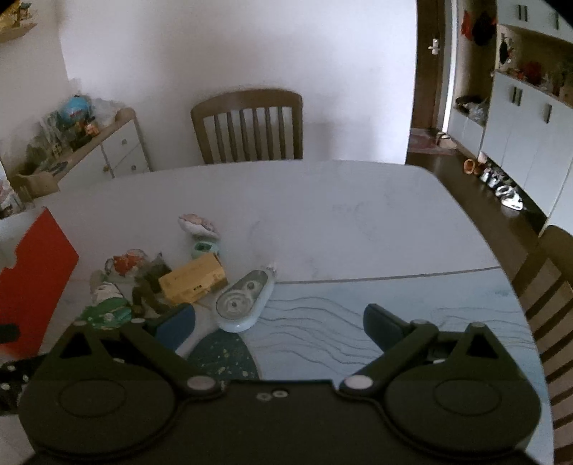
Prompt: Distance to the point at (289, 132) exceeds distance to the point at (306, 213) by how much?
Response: 65.4 cm

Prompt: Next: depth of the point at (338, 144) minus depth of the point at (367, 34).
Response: 36.1 cm

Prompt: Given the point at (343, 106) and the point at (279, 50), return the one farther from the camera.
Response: The point at (343, 106)

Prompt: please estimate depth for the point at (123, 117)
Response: 94.9 cm

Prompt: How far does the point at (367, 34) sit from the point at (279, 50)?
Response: 36.5 cm

